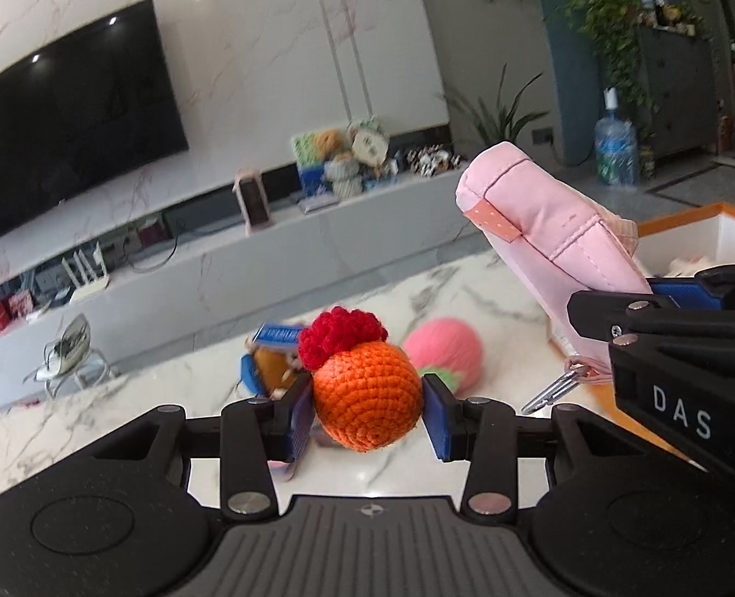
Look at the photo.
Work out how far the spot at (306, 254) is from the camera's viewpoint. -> 1.57 meters
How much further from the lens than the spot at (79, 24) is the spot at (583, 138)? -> 1.01 meters
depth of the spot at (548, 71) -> 1.89 meters
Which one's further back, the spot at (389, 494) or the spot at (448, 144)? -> the spot at (448, 144)
